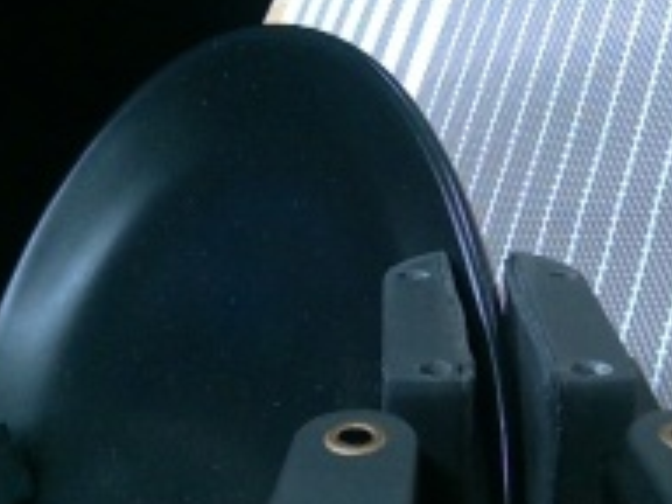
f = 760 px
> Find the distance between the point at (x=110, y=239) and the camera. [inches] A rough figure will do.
9
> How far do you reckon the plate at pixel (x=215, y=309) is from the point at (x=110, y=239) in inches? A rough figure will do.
2
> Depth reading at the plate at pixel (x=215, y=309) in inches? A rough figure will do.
8
